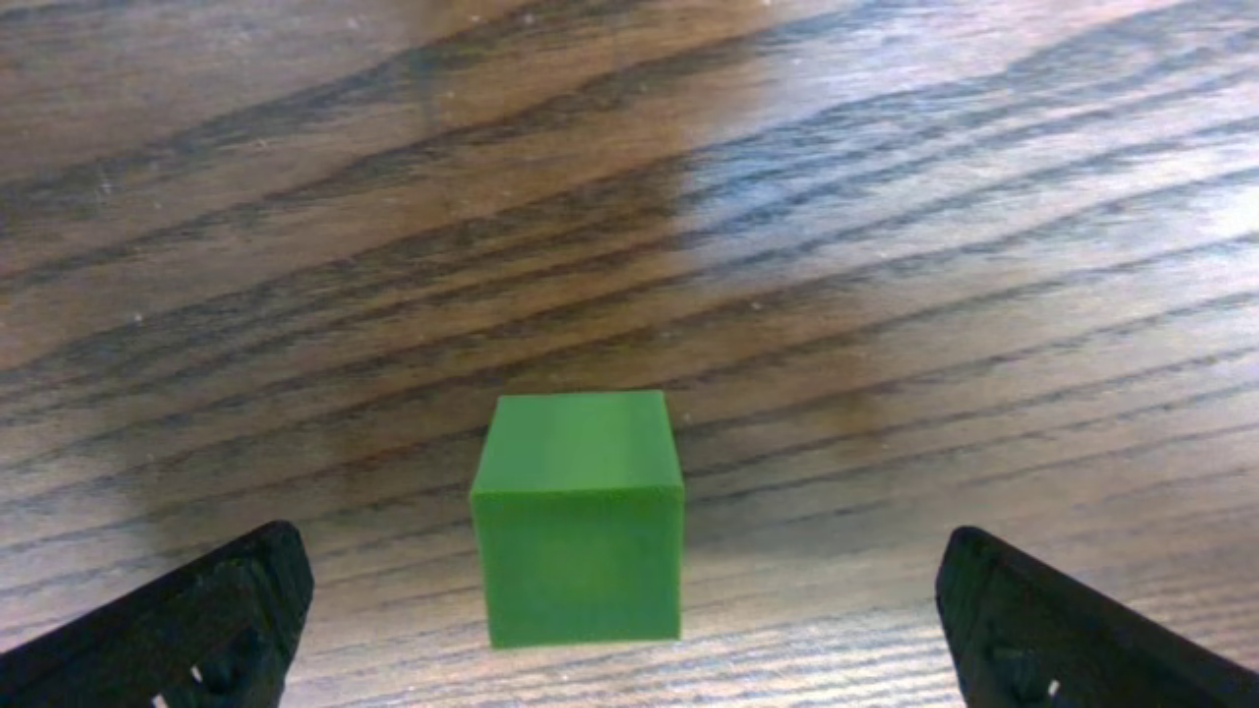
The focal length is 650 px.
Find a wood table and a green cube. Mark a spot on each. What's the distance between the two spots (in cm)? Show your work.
Wood table: at (945, 236), depth ≈ 9.5 cm
Green cube: at (579, 516), depth ≈ 8.0 cm
Difference in the image plane ≈ 6.5 cm
Depth difference = 9.5 − 8.0 = 1.5 cm
Straight-line distance = √(difference in the image plane² + depth difference²) = √(6.5² + 1.5²) = 6.7 cm
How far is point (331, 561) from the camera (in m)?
0.112
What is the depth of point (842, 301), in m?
0.098
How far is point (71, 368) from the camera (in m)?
0.096
